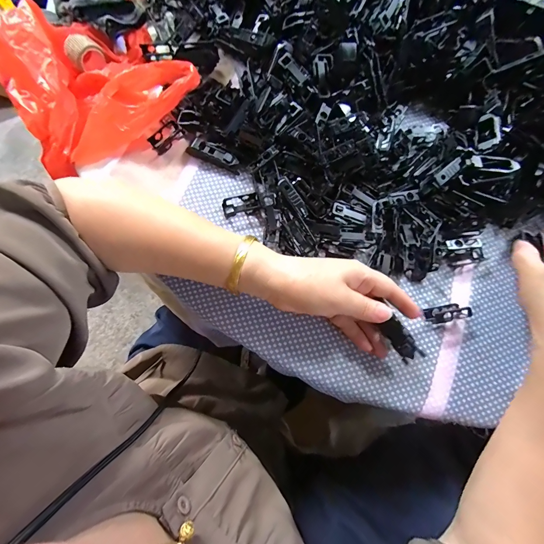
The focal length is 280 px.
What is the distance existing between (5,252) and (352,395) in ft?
0.986

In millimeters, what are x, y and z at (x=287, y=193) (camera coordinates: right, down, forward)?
(16, -80, 288)

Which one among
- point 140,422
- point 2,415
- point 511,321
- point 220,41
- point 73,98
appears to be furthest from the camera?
point 220,41

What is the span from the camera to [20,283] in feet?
0.618

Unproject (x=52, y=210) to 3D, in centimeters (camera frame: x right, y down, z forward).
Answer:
(-16.5, -4.7, 21.3)

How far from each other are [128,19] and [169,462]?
1.623 ft

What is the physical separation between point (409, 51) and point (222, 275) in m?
0.336

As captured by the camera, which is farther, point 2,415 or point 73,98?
point 73,98

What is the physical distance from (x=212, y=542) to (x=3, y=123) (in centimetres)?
195.9

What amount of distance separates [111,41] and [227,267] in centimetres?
33.2

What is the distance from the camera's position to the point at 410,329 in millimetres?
284

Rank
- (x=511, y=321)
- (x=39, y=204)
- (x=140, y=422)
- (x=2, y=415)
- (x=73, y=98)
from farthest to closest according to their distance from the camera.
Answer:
1. (x=73, y=98)
2. (x=511, y=321)
3. (x=140, y=422)
4. (x=39, y=204)
5. (x=2, y=415)

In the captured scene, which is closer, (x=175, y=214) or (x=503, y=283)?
(x=175, y=214)

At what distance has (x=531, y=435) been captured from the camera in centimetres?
22.6

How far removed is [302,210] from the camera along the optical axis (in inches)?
11.51

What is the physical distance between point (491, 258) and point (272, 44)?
33.7 centimetres

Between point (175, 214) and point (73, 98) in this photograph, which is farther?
point (73, 98)

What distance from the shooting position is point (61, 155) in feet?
1.036

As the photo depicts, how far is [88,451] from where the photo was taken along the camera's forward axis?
19.1 cm

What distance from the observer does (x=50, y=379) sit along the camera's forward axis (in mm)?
167

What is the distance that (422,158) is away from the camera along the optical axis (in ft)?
1.017

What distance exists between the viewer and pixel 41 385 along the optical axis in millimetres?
162

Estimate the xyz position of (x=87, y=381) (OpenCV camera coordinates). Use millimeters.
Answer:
(-129, 77, 198)
